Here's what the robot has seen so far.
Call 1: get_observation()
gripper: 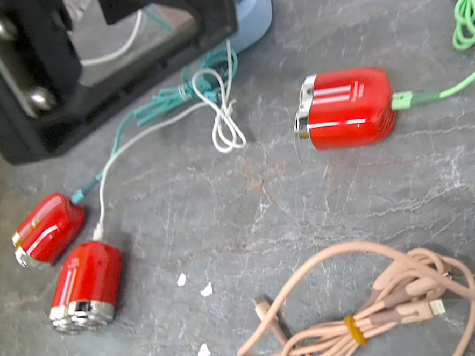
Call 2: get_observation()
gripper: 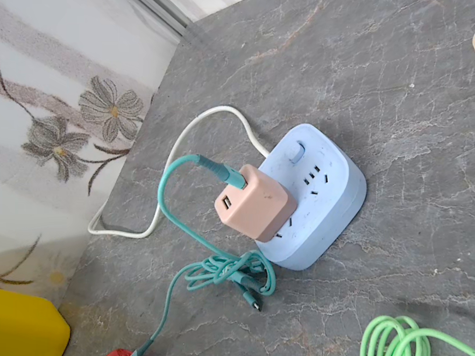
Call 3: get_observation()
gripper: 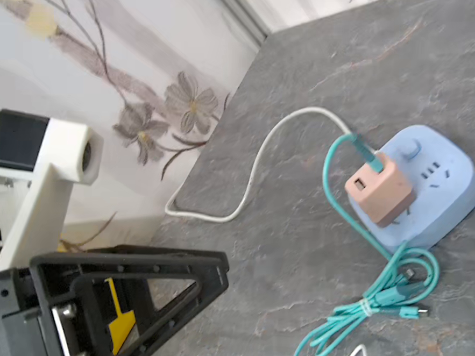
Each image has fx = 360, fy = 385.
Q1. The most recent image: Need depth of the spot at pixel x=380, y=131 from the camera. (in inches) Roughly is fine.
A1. 15

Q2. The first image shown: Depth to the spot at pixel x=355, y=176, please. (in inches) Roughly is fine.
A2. 10

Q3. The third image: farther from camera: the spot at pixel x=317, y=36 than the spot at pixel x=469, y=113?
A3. Yes.

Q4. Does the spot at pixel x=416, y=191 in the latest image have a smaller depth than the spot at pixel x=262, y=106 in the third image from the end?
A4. Yes.

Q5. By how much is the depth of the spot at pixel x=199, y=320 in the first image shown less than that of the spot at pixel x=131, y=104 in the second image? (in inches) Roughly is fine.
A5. 19

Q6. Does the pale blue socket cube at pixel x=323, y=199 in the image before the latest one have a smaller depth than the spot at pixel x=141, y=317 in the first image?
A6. Yes.

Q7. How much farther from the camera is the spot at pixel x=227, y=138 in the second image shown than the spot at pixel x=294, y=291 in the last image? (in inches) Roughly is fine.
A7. 4

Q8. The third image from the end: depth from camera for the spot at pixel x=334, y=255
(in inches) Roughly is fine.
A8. 9

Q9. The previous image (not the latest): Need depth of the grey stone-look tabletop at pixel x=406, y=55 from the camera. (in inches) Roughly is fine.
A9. 12

